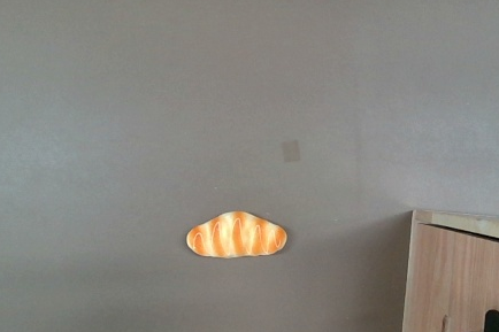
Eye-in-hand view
Q1. Looking at this photo, what's the depth of the small orange striped bread roll?
A) 60.0 cm
B) 115.8 cm
A1. A

Q2. Is the small orange striped bread roll more than 9 cm in width?
A) Yes
B) No
A2. B

Q3. Determine the length of the small orange striped bread roll.
A) 13.5 cm
B) 24.5 cm
A3. A

